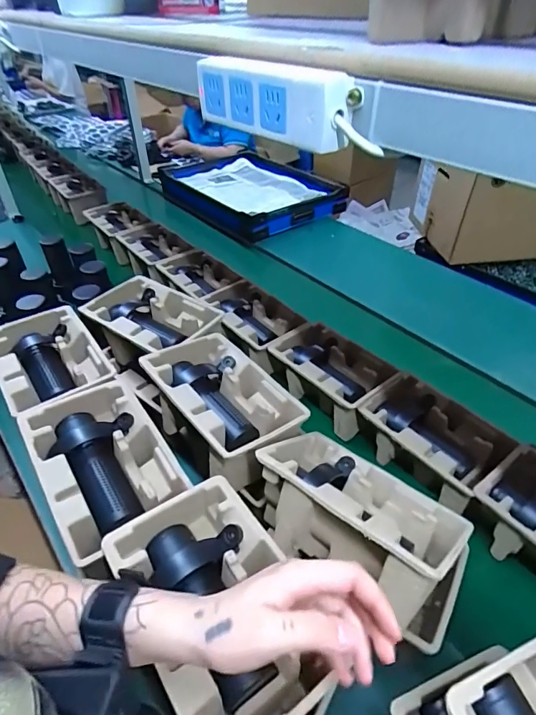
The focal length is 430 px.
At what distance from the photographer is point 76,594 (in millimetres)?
316

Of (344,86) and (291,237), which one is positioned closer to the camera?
(344,86)

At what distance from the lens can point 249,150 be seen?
2.086 meters

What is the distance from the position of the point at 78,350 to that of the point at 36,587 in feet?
1.408

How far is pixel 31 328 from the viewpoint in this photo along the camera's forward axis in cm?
70.8

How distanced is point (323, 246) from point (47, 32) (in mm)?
1014

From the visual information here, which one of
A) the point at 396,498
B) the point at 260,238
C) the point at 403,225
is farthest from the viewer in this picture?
the point at 403,225

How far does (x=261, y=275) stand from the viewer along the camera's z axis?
1.437m

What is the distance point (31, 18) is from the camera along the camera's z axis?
0.742 meters

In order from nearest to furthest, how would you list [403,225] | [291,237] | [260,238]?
[260,238] < [291,237] < [403,225]

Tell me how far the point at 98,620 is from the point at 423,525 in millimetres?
339

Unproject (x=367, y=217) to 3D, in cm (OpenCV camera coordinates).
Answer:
(56.5, -79.8, 244.8)

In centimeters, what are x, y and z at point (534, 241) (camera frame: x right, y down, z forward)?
(88.5, -38.6, 142.6)

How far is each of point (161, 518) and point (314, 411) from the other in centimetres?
45.7

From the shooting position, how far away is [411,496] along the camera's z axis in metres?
0.525

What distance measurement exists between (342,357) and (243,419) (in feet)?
1.068

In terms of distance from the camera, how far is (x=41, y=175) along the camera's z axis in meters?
1.726

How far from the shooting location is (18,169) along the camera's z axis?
1938 millimetres

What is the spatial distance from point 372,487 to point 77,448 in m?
0.368

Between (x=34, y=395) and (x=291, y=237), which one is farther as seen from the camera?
(x=291, y=237)

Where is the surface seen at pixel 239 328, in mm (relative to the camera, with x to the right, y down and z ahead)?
(-58, -59, 880)

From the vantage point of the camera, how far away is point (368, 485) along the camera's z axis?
1.686 feet

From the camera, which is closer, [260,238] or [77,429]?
[77,429]
